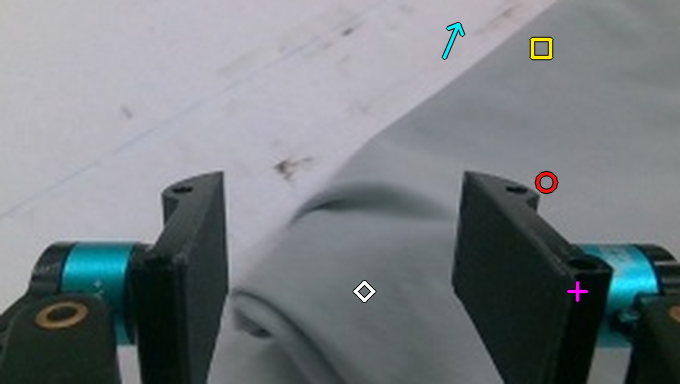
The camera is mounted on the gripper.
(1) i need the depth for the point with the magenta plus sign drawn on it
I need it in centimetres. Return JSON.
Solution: {"value_cm": 7.9}
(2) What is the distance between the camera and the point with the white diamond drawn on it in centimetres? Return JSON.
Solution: {"value_cm": 15.6}
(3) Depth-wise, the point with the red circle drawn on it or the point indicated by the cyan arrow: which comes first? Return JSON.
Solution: {"value": "point with the red circle drawn on it"}
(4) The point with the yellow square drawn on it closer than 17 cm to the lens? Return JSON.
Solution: {"value": false}
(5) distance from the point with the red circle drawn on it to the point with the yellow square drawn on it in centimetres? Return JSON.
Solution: {"value_cm": 6.7}
